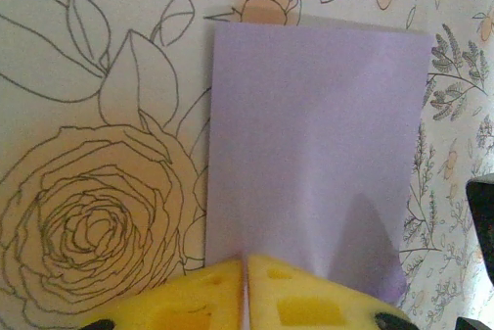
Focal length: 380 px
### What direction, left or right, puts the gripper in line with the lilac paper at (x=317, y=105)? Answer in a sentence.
I'd say right.

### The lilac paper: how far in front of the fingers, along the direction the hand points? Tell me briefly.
2.3 cm forward.

